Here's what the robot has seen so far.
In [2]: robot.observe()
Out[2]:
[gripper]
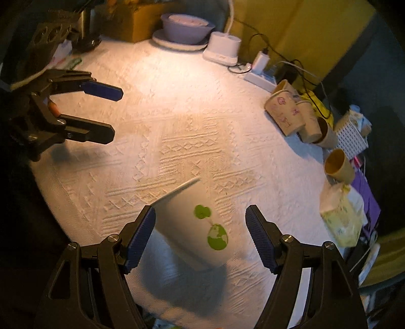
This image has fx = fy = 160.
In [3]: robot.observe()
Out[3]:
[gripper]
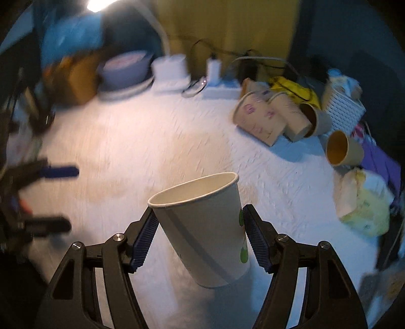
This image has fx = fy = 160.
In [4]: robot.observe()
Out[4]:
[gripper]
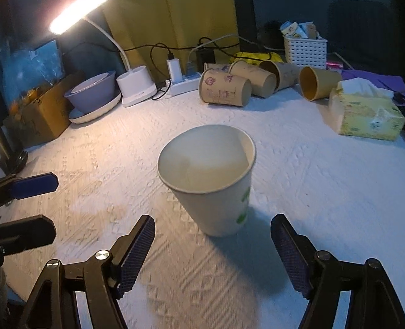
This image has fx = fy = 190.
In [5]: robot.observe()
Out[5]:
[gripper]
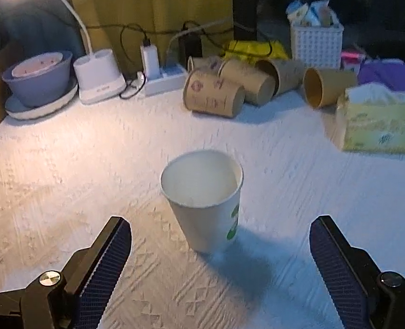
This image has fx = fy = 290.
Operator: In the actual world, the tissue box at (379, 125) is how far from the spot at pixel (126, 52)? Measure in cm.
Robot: 50.3
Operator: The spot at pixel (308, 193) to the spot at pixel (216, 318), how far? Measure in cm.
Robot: 17.5
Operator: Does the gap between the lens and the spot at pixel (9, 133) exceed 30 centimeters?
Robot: Yes
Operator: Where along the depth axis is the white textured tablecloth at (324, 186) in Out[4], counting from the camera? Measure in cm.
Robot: 17.8
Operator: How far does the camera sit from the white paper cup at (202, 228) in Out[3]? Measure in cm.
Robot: 8.5
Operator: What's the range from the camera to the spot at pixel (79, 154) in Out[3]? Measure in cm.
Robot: 23.9
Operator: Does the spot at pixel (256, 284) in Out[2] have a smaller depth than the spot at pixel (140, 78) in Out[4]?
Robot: Yes
